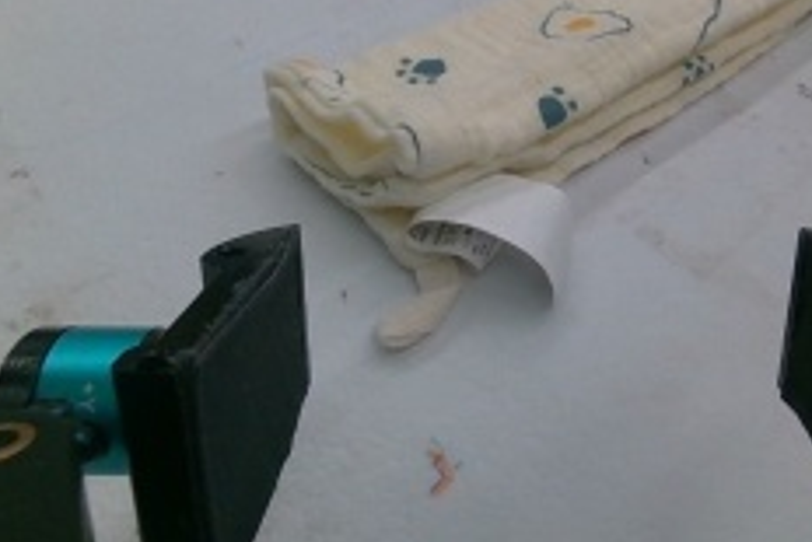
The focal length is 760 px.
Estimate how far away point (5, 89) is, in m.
0.245
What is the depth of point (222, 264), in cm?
9.2
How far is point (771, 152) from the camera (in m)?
0.247
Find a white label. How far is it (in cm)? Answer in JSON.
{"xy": [502, 229], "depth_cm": 18.9}
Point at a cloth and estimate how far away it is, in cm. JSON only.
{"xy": [607, 40], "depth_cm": 23.4}
